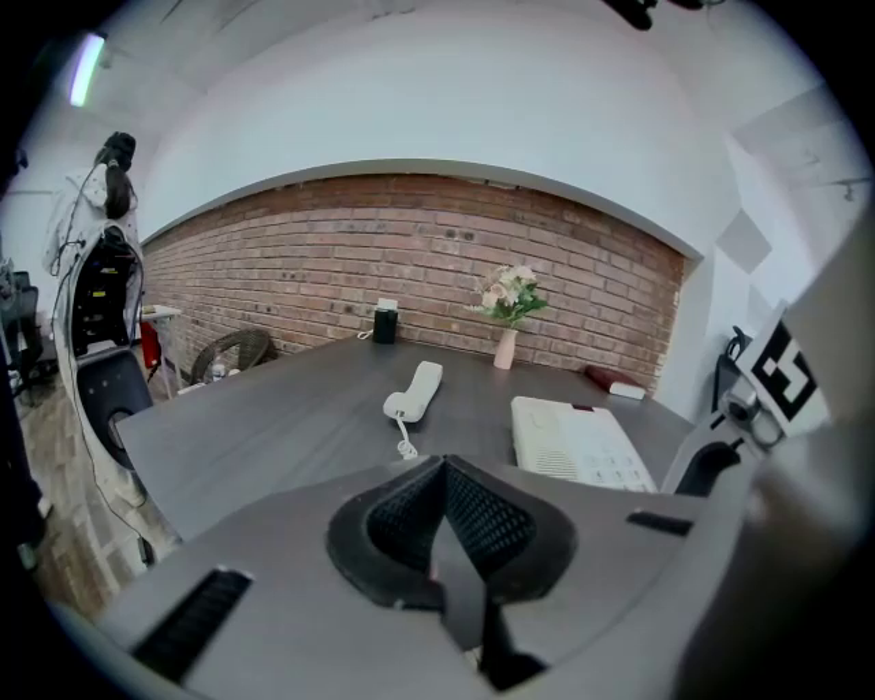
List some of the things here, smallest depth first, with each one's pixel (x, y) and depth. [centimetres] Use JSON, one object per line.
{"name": "white telephone base", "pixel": [588, 446], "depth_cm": 19.6}
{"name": "white telephone handset", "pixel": [412, 405], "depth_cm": 26.3}
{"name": "dark red book", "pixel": [614, 382], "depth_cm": 56.5}
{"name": "pink flower vase", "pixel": [505, 352], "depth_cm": 64.9}
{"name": "black pen holder", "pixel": [386, 320], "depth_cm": 69.1}

